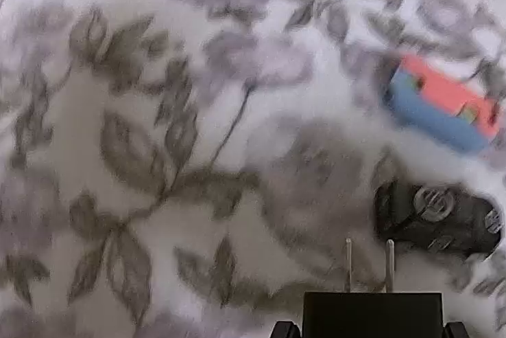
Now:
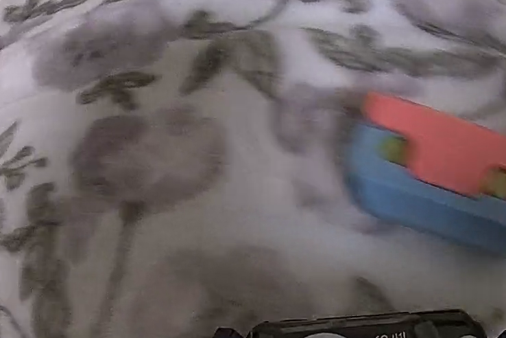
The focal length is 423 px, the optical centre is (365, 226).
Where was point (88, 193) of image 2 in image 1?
[217, 71]
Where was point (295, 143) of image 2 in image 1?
[353, 71]
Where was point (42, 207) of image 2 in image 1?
[178, 72]
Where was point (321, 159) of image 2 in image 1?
[368, 83]
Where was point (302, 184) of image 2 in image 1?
[357, 93]
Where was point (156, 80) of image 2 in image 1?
[265, 16]
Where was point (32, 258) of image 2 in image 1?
[167, 101]
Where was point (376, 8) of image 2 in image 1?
[405, 9]
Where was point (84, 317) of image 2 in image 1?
[210, 140]
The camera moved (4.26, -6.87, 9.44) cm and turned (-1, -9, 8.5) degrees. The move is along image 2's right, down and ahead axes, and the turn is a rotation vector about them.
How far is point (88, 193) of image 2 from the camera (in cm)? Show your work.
Match in image 1: (217, 71)
Lens distortion: too large to triangulate
Depth ≈ 13.3 cm
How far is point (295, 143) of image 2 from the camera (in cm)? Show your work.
Match in image 1: (353, 71)
Lens distortion: too large to triangulate
Depth ≈ 14.9 cm
